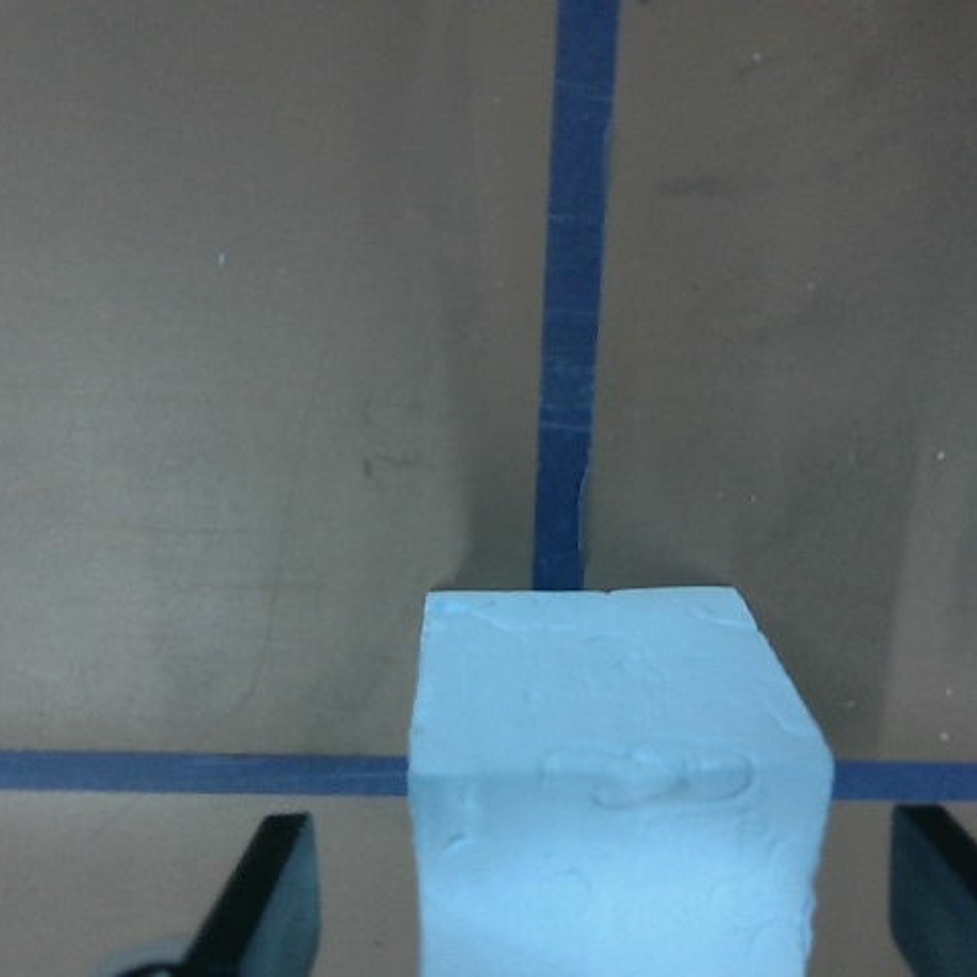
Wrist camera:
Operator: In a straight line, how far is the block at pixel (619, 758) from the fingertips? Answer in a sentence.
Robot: The block at pixel (619, 758) is located 3.4 centimetres from the end effector's fingertips.
